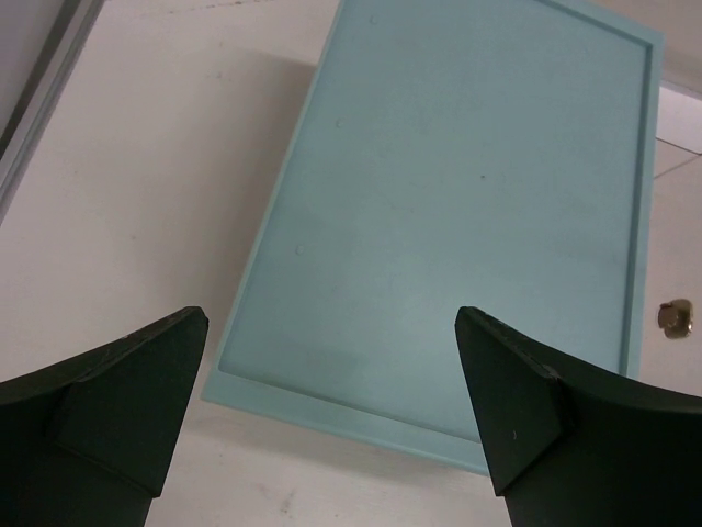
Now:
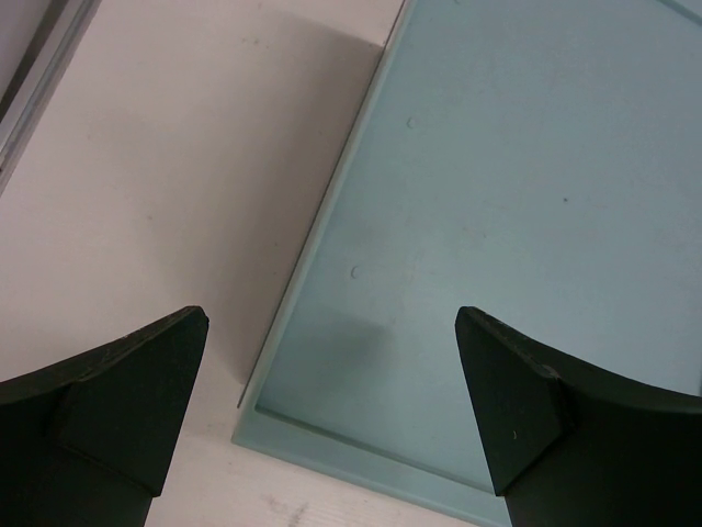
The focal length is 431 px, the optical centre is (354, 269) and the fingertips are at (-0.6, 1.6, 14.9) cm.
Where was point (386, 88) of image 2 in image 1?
[317, 96]
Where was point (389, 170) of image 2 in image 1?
[323, 164]
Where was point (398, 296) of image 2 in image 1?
[339, 268]
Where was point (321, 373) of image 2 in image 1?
[277, 336]
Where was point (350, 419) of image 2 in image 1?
[306, 375]
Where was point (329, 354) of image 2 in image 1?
[283, 318]
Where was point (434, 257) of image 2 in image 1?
[369, 234]
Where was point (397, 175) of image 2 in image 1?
[330, 167]
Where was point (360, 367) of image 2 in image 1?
[311, 328]
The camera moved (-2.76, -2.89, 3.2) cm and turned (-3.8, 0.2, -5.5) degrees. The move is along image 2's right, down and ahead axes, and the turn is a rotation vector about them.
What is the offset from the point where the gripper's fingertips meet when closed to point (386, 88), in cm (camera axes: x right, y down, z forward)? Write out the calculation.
Match in image 1: (317, 96)
Lens distortion: small
With the camera's turn undone = (317, 96) rotated by (3.8, -0.2, 5.5) degrees = (333, 59)
Disparity in x = 333 - 386 = -53 px
Pixels from centre = 333 - 354 = -21 px
Depth = (focal length * move right - pixels from centre * move ahead) / disparity = (431 * (-2.76) - (-21) * 3.2) / (-53) = (-1189.56 - (-67.2)) / (-53) = -1122.36 / (-53) = 21.2 cm
Right of the camera = (x - centre x) * depth / focal length = (386 - 354) * 21.2 / 431 = 1.6 cm
Down from the camera = (y - centre y) * depth / focal length = (88 - 269) * 21.2 / 431 = -8.9 cm
Offset = (right, down, depth) - fingertips = (1.6, -8.9, 21.2) - (-0.6, 1.6, 14.9) = (2.2, -10.5, 6.3) cm
Would the fingertips close on that exact spot? no
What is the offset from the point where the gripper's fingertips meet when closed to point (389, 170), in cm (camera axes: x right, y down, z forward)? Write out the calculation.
Match in image 1: (323, 164)
Lens distortion: small
With the camera's turn undone = (323, 164) rotated by (3.8, -0.2, 5.5) degrees = (333, 131)
Disparity in x = 333 - 389 = -56 px
Pixels from centre = 333 - 354 = -21 px
Depth = (focal length * move right - pixels from centre * move ahead) / disparity = (431 * (-2.76) - (-21) * 3.2) / (-56) = (-1189.56 - (-67.2)) / (-56) = -1122.36 / (-56) = 20.0 cm
Right of the camera = (x - centre x) * depth / focal length = (389 - 354) * 20.0 / 431 = 1.6 cm
Down from the camera = (y - centre y) * depth / focal length = (170 - 269) * 20.0 / 431 = -4.6 cm
Offset = (right, down, depth) - fingertips = (1.6, -4.6, 20.0) - (-0.6, 1.6, 14.9) = (2.2, -6.2, 5.1) cm
Would the fingertips close on that exact spot? no
